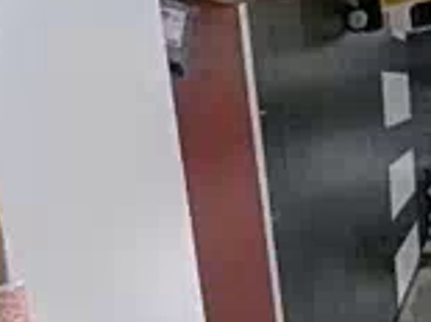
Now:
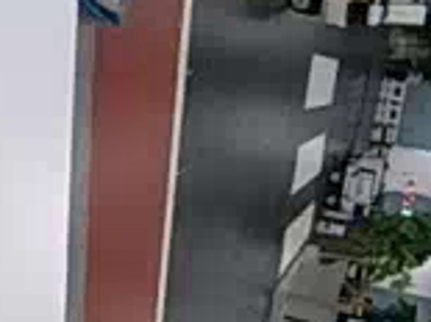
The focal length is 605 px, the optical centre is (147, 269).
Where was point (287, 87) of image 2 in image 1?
[363, 109]
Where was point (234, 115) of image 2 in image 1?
[316, 148]
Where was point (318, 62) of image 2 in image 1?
[387, 78]
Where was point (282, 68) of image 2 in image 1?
[352, 91]
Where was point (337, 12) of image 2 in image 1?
[400, 21]
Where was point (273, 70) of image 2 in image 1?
[345, 95]
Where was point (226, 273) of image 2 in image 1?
[344, 315]
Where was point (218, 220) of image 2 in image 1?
[323, 261]
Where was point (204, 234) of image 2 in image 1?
[313, 278]
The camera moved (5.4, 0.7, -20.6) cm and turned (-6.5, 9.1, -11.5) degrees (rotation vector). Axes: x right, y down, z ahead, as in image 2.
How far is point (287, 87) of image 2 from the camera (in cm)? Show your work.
Match in image 1: (363, 109)
Lens distortion: small
Without the rotation = (363, 109) rotated by (6.5, -9.1, 11.5) degrees = (299, 80)
Disparity in x = 299 - 287 = 12 px
Pixels from centre = 299 - 147 = 152 px
Depth = (focal length * move right - pixels from centre * move ahead) / disparity = (605 * 5.4 - 152 * (-20.6)) / 12 = (3267 - (-3131.2)) / 12 = 6398.2 / 12 = 533.2 cm
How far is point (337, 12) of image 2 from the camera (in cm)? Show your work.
Match in image 1: (400, 21)
Lens distortion: small
Without the rotation = (400, 21) rotated by (6.5, -9.1, 11.5) degrees = (353, 1)
Disparity in x = 353 - 337 = 16 px
Pixels from centre = 353 - 147 = 206 px
Depth = (focal length * move right - pixels from centre * move ahead) / disparity = (605 * 5.4 - 206 * (-20.6)) / 16 = (3267 - (-4243.6)) / 16 = 7510.6 / 16 = 469.4 cm
